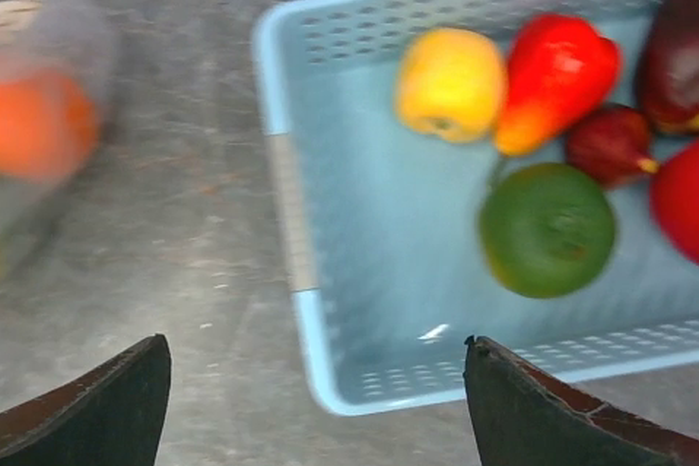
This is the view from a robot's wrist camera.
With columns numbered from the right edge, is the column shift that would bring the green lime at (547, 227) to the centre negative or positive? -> positive
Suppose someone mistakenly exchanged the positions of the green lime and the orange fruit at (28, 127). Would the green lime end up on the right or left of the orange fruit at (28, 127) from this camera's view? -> left
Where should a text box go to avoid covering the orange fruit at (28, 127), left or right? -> right
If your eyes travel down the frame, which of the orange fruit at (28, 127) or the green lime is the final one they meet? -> the green lime
